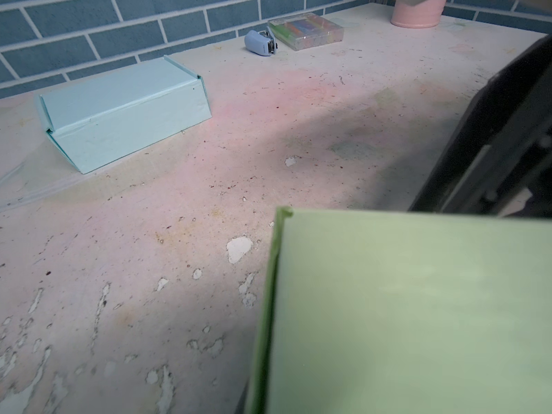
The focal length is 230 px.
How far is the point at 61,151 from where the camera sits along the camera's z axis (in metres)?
0.23

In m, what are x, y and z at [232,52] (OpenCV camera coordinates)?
(-0.082, -0.267, 0.459)

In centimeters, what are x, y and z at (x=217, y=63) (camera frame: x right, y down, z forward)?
(-10.2, -23.1, 42.7)

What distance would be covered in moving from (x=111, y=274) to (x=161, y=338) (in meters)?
0.06

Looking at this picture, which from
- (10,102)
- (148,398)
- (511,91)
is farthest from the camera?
(10,102)

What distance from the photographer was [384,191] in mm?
195

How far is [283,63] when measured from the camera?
406mm

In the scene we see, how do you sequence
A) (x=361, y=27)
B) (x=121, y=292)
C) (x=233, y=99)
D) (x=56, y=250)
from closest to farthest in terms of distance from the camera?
1. (x=121, y=292)
2. (x=56, y=250)
3. (x=233, y=99)
4. (x=361, y=27)

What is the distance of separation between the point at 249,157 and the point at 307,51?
303 millimetres

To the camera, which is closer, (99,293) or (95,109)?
(99,293)

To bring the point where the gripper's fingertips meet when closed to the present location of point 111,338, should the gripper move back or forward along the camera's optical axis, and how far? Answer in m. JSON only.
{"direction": "forward", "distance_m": 0.043}

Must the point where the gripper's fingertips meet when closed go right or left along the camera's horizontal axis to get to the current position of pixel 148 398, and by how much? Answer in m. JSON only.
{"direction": "left", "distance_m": 0.065}

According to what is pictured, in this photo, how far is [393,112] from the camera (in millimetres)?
280

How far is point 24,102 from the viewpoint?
37.3 cm

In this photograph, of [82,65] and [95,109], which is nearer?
[95,109]

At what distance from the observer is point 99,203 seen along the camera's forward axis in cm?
21.1

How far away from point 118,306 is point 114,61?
50.1 centimetres

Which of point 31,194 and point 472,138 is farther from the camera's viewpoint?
point 31,194

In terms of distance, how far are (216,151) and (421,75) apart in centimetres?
30.8

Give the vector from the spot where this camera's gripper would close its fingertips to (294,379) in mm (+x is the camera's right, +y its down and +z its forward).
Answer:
(3, -25, -44)

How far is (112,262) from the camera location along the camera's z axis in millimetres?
168

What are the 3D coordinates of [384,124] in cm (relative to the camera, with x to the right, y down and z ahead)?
(12.1, -8.4, 26.4)

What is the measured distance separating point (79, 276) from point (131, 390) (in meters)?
0.09

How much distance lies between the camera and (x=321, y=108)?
0.30m

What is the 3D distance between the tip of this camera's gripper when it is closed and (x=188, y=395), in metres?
0.06

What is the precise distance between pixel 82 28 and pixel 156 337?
0.53 metres

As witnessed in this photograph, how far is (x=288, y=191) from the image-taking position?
0.20m
